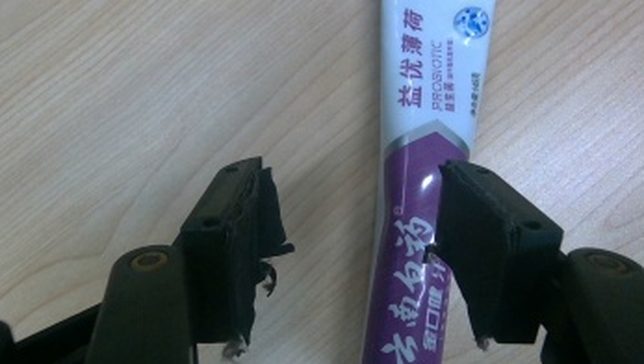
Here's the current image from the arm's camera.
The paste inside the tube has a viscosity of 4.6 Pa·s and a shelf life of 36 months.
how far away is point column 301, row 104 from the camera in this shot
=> around 6.4 in
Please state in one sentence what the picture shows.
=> The picture shows an open black gripper above a light wood-grain surface on which a purple and white tube is lying.
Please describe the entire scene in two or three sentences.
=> A purple and white tube printed with Chinese characters and the word "PROBIOTIC" lies on a light wood-grain surface. Two dark gripper jaws with worn, frayed padding extend into view from the lower left and right, and the right jaw partly covers the tube.
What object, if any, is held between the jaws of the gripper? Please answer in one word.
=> Nothing
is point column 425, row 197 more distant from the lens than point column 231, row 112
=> no
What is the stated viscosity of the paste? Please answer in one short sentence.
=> The stated viscosity of the paste is 4.6 Pa·s.
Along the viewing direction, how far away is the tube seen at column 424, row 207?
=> around 5.3 in
